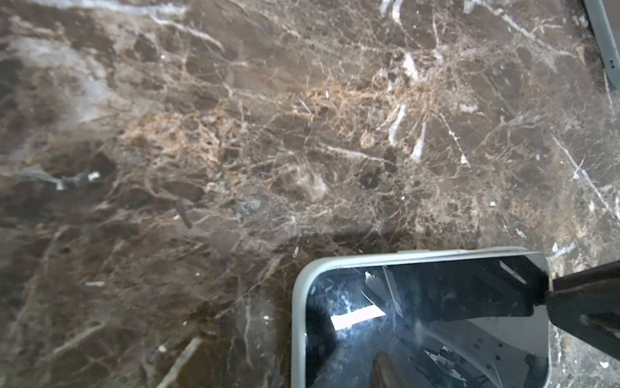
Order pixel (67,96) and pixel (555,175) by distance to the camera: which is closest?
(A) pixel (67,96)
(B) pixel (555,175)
A
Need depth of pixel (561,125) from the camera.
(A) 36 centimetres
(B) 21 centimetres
B
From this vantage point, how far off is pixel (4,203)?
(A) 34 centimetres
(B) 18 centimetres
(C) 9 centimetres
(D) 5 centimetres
C
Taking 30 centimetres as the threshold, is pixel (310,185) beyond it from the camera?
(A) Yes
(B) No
B
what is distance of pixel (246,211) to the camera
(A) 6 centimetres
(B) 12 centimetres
B
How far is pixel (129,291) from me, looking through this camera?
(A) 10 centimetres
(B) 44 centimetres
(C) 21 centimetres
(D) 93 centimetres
A
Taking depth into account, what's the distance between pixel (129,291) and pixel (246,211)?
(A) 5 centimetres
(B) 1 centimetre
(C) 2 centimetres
A
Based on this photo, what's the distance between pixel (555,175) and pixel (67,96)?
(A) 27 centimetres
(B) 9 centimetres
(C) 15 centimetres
A
